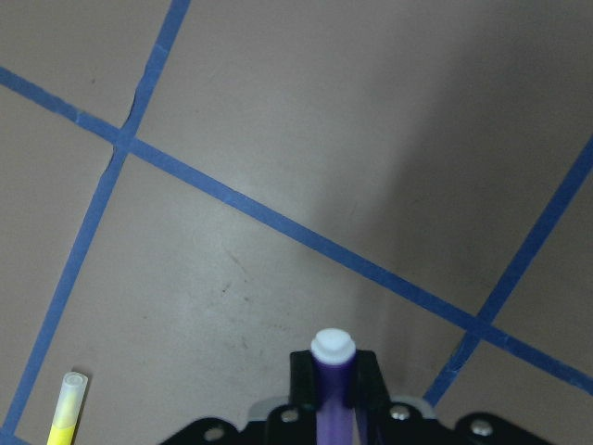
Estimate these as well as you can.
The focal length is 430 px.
In this image, the depth of the spot at x=251, y=154 is roughly 255 mm.
In camera coordinates, the spot at x=171, y=166 has a depth of 261 mm.
The depth of the spot at x=443, y=128 is 241 mm.
The distance from the camera to the spot at x=412, y=310 is 263 mm.
